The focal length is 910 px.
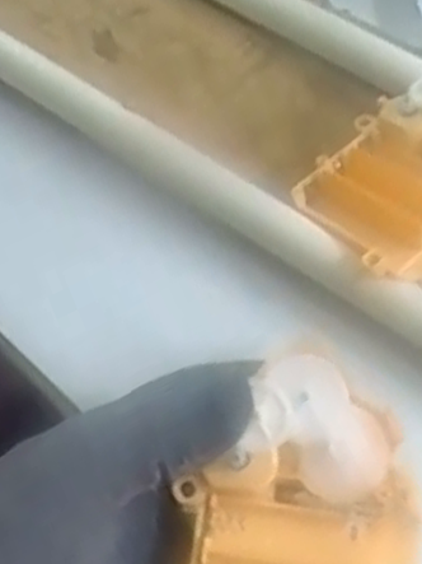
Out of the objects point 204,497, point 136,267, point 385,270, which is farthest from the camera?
point 136,267

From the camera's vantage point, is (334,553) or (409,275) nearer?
(334,553)

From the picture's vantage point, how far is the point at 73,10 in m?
0.466

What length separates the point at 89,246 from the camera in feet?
2.904

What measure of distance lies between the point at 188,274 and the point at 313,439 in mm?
633

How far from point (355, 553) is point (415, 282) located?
11.3cm

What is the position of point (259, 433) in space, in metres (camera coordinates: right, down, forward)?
(0.014, 0.045, 0.274)

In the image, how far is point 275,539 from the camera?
288mm

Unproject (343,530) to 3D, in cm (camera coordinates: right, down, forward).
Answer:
(4.1, 7.7, 28.9)

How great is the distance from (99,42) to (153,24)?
0.029 m

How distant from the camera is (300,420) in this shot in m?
0.280

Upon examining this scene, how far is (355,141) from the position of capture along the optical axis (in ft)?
1.292

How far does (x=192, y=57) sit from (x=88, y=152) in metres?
0.377

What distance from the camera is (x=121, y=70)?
0.451 metres

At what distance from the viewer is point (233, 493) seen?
0.933ft

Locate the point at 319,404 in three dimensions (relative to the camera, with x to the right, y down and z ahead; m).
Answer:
(0.033, 0.037, 0.281)

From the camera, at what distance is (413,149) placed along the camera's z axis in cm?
38.7

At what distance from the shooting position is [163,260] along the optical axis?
0.907 meters

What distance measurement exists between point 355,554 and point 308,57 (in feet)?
0.812

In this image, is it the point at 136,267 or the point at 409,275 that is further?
the point at 136,267

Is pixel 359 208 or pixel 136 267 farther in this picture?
pixel 136 267

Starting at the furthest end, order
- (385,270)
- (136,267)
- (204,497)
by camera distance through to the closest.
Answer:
1. (136,267)
2. (385,270)
3. (204,497)

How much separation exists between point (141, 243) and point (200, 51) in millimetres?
447
